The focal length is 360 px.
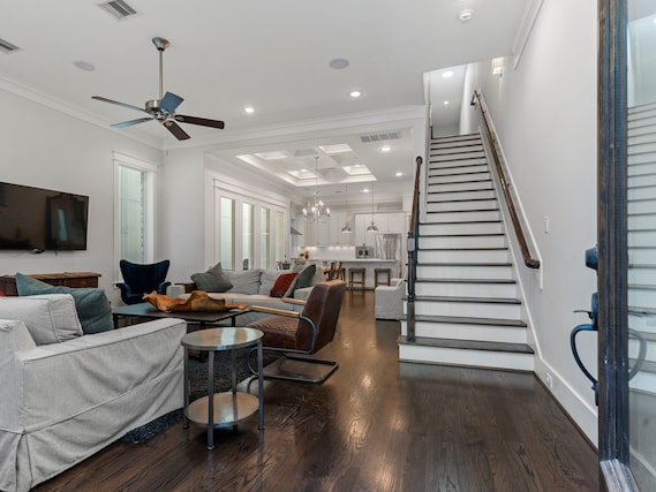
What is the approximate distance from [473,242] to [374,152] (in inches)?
126

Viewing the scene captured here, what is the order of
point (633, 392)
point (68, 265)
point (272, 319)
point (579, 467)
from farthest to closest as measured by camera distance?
point (68, 265) → point (272, 319) → point (579, 467) → point (633, 392)

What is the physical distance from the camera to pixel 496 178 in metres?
5.61

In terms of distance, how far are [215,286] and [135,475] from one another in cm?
425

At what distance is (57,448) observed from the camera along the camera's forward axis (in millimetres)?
1720

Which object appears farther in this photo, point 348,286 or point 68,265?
point 348,286

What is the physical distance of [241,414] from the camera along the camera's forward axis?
2.27 metres

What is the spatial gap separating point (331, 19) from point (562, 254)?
9.37 ft

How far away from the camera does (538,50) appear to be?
10.7 ft

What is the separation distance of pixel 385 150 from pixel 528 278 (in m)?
4.28

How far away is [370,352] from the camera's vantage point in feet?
13.4

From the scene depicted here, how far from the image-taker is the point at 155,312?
3719mm

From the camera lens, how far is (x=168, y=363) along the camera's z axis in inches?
93.4

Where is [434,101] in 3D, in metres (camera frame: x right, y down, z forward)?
(2.68, -3.66, 9.39)

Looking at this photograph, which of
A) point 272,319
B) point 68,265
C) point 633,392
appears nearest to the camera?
point 633,392

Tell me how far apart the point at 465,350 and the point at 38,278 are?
4.93 metres

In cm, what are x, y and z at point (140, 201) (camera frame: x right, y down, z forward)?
(-350, -83, 661)

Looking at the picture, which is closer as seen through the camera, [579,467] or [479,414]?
[579,467]

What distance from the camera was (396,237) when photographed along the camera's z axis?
11653 mm

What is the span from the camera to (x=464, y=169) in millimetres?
6593

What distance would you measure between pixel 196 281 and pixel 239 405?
3828 millimetres

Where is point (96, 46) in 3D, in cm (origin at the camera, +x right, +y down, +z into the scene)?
(-246, -211, 376)

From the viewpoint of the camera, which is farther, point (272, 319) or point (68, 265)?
point (68, 265)
